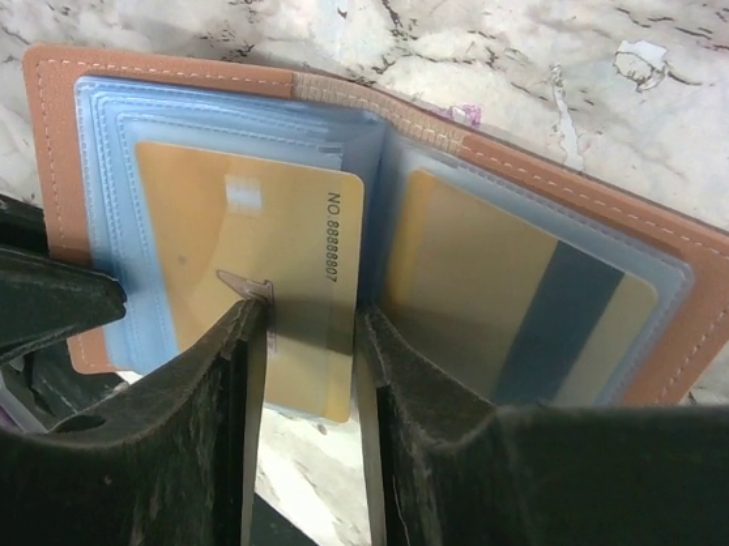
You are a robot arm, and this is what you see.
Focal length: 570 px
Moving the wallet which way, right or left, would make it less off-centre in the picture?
right
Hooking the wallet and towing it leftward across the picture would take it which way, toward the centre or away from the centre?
away from the centre
